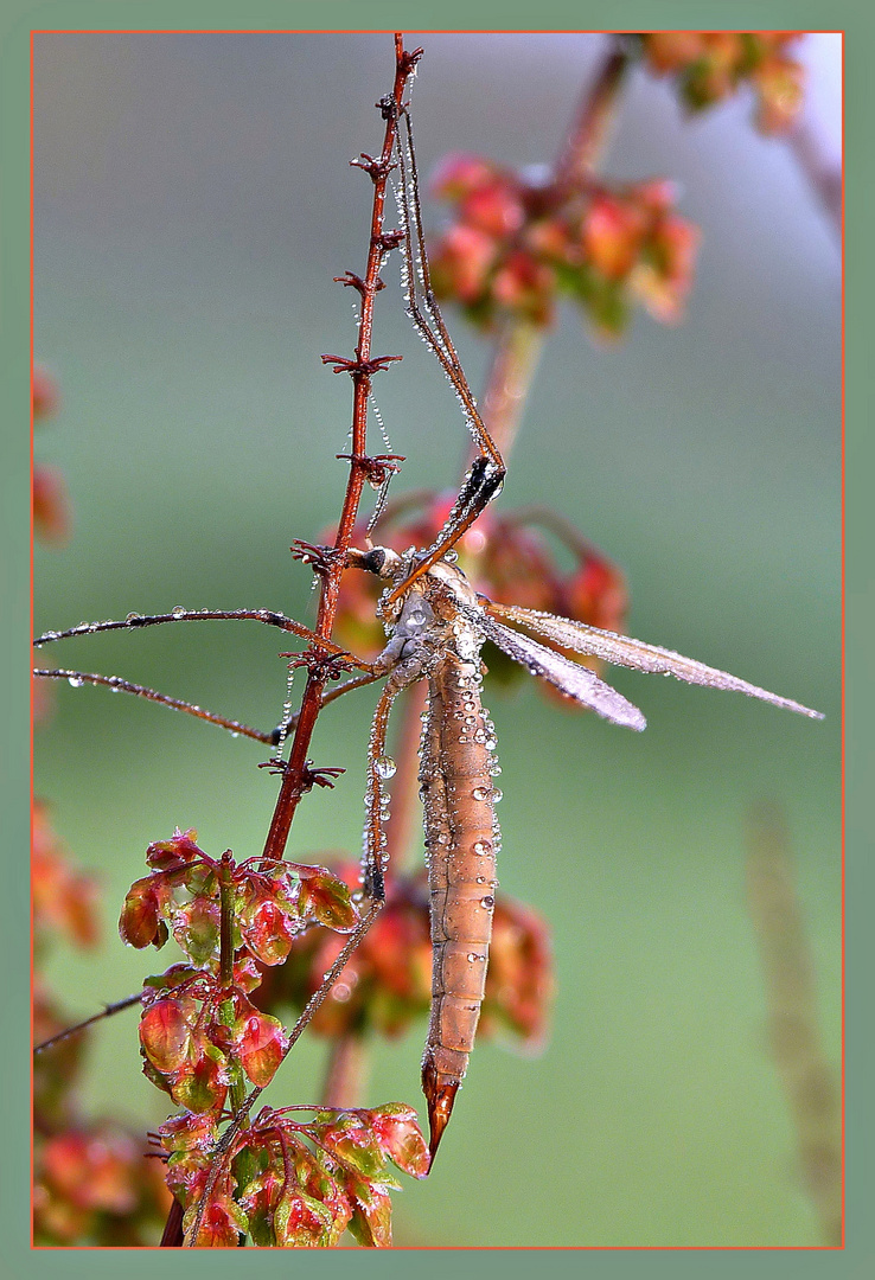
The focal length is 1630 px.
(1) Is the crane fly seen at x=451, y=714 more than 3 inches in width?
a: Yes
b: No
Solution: b: No
